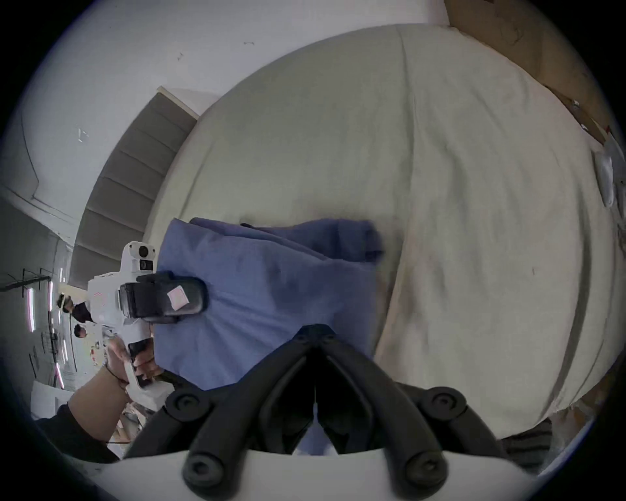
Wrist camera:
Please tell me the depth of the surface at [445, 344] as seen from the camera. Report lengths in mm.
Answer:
The camera sees the surface at [445, 344] at a depth of 106 millimeters.
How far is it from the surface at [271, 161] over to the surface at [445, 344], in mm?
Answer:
The surface at [445, 344] lies at a distance from the surface at [271, 161] of about 290 millimeters.
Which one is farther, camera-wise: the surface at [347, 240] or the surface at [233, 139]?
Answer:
Of the pair the surface at [347, 240] and the surface at [233, 139], the one farther out is the surface at [233, 139].
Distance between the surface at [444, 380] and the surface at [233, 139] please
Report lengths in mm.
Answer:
Measured in 3D, the distance from the surface at [444, 380] to the surface at [233, 139] is 507 millimeters.
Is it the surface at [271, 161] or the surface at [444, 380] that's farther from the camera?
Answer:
For the surface at [271, 161] versus the surface at [444, 380], the deeper object is the surface at [271, 161].
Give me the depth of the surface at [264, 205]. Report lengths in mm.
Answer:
The z-distance from the camera to the surface at [264, 205] is 222 millimeters.
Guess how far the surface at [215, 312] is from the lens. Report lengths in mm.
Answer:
The range from the camera to the surface at [215, 312] is 146 millimeters.
